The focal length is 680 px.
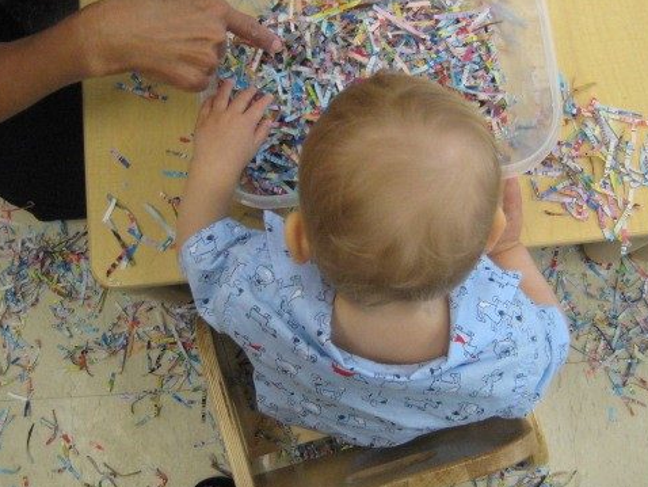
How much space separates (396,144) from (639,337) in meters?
1.18

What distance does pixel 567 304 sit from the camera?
1577 mm

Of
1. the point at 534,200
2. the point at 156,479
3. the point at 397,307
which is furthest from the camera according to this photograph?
the point at 156,479

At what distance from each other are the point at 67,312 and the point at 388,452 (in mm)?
918

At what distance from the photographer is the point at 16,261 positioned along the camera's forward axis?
167 centimetres

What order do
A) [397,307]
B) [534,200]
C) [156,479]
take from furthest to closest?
[156,479] → [534,200] → [397,307]

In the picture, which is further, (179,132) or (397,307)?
(179,132)

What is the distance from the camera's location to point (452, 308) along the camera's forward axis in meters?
0.83

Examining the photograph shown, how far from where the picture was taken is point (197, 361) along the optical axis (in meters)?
1.61

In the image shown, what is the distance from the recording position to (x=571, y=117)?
37.9 inches

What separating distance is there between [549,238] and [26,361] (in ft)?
4.20

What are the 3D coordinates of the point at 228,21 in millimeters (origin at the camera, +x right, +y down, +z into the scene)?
(-131, -304, 921)

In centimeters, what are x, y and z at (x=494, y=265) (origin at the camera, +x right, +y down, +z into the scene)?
(24, 3, 94)

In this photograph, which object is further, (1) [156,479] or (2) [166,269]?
(1) [156,479]

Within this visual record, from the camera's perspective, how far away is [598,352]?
1.57 metres

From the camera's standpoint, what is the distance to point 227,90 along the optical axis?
3.09 feet

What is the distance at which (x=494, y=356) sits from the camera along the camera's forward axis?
827 millimetres

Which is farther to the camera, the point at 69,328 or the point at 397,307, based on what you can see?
the point at 69,328

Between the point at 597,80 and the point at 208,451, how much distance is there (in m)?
1.16

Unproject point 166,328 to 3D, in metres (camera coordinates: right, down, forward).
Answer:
(-0.37, 0.20, 1.62)

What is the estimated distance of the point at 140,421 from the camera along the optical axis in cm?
162

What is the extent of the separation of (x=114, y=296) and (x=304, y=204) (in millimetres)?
1082

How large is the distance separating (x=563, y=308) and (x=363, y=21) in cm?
91
